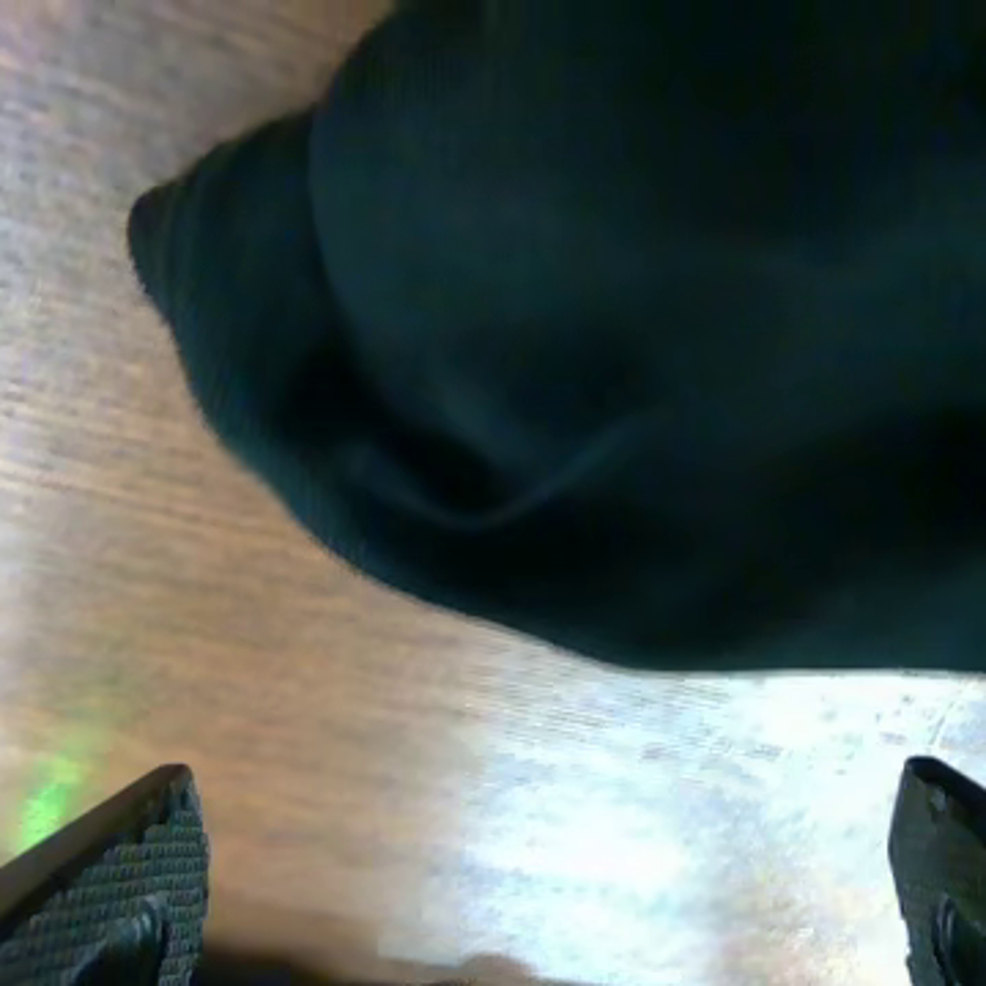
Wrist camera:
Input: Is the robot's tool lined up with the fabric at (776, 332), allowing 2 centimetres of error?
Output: no
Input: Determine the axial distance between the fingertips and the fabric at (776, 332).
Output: about 2 centimetres
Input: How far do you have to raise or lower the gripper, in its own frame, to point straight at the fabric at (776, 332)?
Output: up: 5 centimetres
